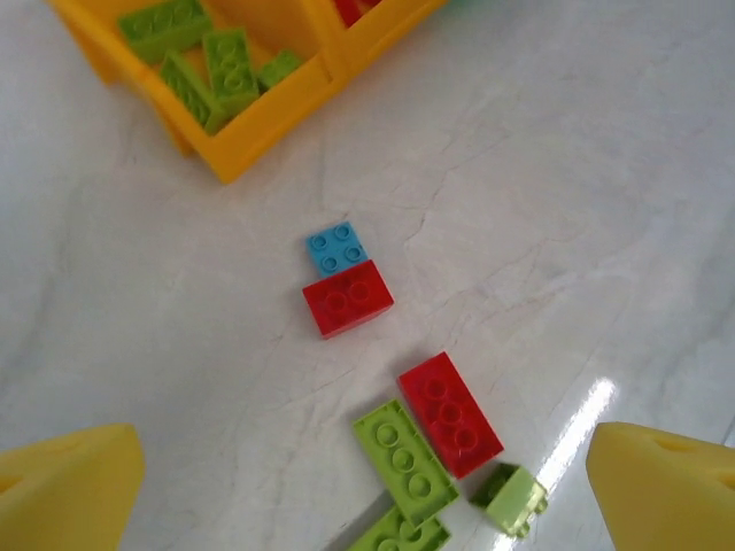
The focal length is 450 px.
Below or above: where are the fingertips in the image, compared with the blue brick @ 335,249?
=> below
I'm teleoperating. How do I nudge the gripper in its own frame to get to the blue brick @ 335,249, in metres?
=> 0.016 m to the left, 0.038 m down, 0.198 m forward
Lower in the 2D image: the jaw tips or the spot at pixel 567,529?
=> the spot at pixel 567,529
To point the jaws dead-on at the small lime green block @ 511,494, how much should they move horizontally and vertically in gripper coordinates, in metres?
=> 0.078 m to the right, 0.133 m down
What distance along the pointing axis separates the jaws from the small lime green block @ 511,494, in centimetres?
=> 9.2 cm
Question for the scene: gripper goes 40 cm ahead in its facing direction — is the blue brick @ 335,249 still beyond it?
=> no
